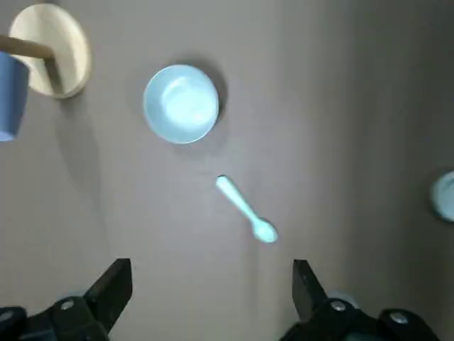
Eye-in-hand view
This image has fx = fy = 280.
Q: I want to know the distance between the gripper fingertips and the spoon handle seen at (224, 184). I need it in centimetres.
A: 35.0 centimetres
